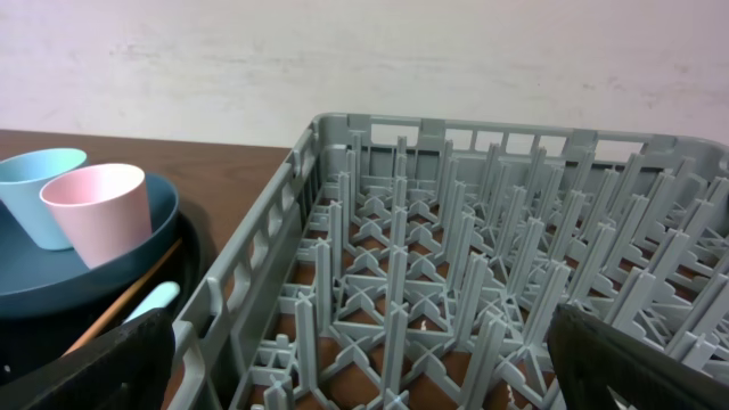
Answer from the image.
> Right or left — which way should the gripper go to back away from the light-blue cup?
right
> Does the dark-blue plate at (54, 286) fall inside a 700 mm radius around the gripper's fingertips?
yes
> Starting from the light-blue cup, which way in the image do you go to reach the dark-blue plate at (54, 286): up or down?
down
